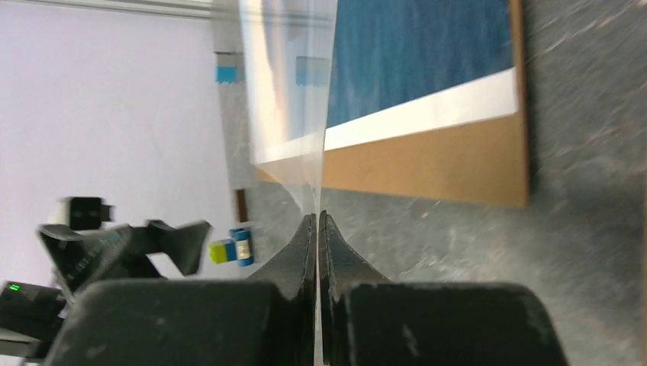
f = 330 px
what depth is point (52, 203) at That's 0.682 meters.
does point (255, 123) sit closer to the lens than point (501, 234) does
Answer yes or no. No
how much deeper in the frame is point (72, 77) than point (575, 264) 0.578 meters, approximately.
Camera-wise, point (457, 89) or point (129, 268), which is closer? It's point (457, 89).
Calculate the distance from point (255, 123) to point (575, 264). My estimate is 0.402 meters.
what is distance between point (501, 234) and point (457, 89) Looks like 0.064 meters.
